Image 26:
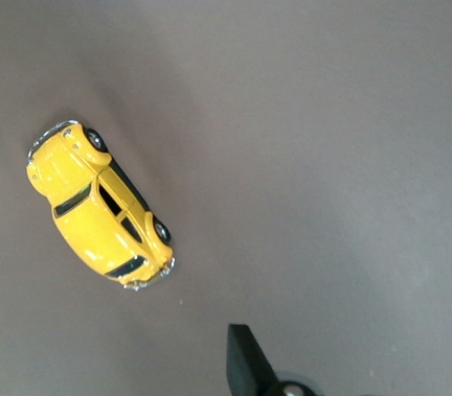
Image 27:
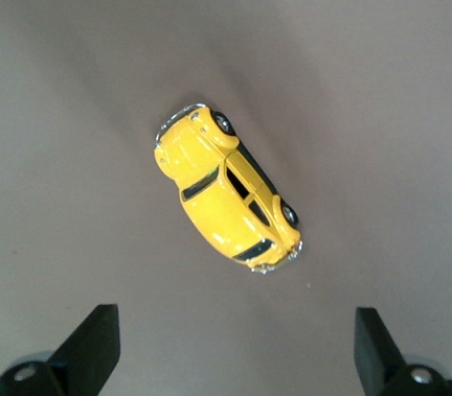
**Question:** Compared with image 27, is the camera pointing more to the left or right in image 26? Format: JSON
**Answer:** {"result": "right"}

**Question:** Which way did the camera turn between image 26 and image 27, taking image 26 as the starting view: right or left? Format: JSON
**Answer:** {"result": "left"}

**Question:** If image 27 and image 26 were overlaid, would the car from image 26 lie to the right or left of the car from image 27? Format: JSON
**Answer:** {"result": "left"}

